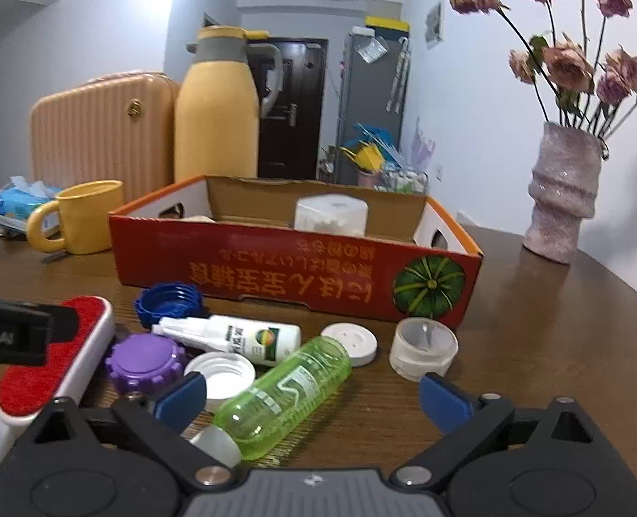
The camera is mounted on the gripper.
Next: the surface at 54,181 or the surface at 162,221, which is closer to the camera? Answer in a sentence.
Comparing the surface at 54,181 and the surface at 162,221, the smaller distance from the camera belongs to the surface at 162,221.

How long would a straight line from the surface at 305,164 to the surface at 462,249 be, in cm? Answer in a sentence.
The distance of the surface at 305,164 from the surface at 462,249 is about 450.9cm.

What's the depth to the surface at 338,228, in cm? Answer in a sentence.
Along the camera's viewing axis, the surface at 338,228 is 27.7cm out.

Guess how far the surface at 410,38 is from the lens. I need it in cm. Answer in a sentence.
In this image, the depth of the surface at 410,38 is roughly 254.1cm.

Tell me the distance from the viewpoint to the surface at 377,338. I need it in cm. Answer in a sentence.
The estimated depth of the surface at 377,338 from the camera is 25.6cm.

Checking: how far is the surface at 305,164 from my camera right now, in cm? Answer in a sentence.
The distance between the camera and the surface at 305,164 comes out to 459.7cm.

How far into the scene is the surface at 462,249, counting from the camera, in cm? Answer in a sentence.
The surface at 462,249 has a depth from the camera of 28.8cm.

